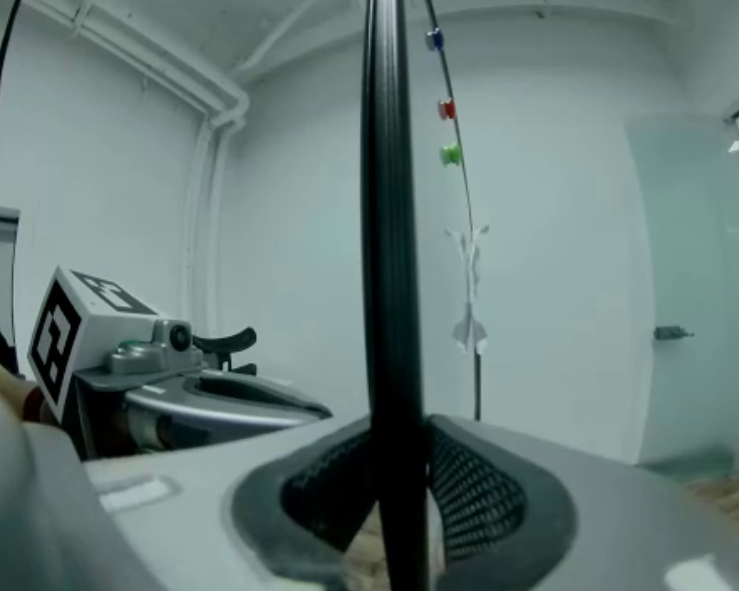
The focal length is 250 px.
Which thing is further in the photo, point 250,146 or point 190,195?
point 250,146

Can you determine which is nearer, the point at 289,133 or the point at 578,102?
the point at 578,102

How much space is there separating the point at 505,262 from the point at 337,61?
2.136 meters

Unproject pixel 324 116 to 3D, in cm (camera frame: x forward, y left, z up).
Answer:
(172.6, 38.6, 137.3)

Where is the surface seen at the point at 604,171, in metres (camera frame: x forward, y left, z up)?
(1.006, -1.338, 0.735)

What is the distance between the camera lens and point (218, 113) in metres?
1.613

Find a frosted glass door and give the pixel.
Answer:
(694, 298)

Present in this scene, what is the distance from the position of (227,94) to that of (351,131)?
39.56 inches

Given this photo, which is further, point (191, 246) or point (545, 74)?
point (191, 246)

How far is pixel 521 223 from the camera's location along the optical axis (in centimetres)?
122.8

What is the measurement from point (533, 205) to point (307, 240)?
147.0 centimetres

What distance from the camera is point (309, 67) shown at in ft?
5.946

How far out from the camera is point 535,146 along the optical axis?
1.174 meters

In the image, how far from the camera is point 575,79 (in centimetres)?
101.6

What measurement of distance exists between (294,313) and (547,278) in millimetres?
1645

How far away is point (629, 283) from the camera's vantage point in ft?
3.186

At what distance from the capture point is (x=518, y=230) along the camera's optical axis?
123.6 cm

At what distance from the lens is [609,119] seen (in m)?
0.950
